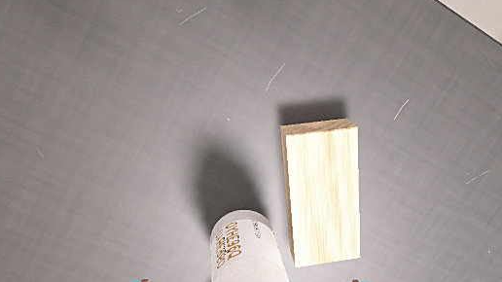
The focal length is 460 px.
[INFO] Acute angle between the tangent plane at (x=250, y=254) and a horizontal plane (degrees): 90 deg
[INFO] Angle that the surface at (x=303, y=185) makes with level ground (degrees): 0 deg
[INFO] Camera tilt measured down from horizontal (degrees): 72 deg
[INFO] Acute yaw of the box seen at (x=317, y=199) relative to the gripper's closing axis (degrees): 85 deg
